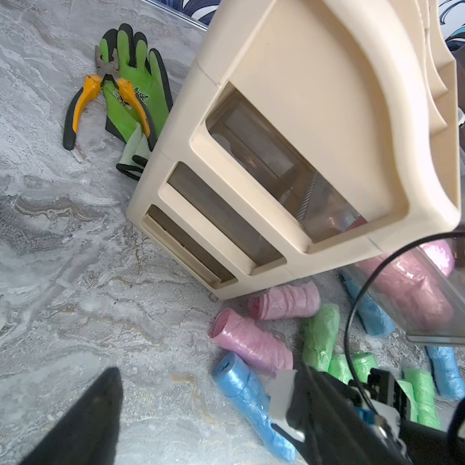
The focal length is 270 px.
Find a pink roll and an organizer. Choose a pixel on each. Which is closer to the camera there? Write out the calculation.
Pink roll: at (235, 333), depth ≈ 30.9 cm
Organizer: at (311, 129), depth ≈ 14.6 cm
Comparison: 14.6 < 30.9
Answer: organizer
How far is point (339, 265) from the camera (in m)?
0.191
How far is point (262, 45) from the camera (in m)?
0.130
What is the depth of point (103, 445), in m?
0.081
